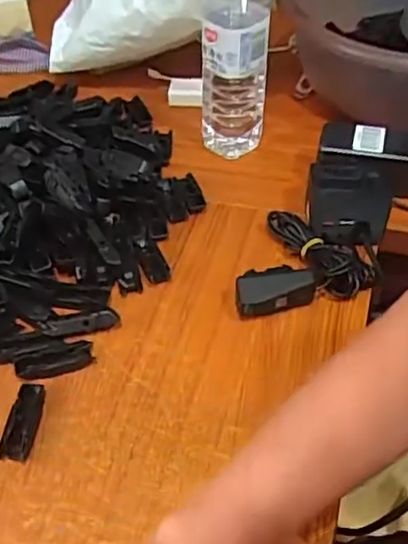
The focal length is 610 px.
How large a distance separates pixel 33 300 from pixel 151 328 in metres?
0.11

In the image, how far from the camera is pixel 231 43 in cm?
61.9

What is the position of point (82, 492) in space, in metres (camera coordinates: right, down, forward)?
(-0.090, 0.162, 0.430)

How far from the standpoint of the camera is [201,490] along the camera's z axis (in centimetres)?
43.0

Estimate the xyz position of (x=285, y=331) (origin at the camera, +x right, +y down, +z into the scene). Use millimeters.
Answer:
(72, 53, 537)

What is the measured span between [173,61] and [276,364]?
0.52 meters

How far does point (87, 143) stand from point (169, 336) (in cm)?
26.9

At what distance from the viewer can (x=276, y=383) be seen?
0.50 meters

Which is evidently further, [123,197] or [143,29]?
[143,29]

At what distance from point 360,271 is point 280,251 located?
8.3cm

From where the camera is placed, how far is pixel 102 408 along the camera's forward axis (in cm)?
48.4

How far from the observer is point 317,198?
1.962 ft

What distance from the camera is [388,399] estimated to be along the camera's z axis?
1.179ft

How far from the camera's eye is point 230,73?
2.111ft

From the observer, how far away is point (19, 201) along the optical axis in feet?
1.97

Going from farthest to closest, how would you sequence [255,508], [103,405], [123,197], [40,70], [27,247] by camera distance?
1. [40,70]
2. [123,197]
3. [27,247]
4. [103,405]
5. [255,508]

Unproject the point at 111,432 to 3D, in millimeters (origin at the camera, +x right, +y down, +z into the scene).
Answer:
(-73, 126, 465)

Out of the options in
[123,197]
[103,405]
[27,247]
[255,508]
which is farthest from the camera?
[123,197]

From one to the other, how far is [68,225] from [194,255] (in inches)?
4.89

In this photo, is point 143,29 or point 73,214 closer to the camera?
point 73,214

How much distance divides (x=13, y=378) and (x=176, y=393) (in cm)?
13.7

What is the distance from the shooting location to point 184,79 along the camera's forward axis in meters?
0.81

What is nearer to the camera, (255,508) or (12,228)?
(255,508)
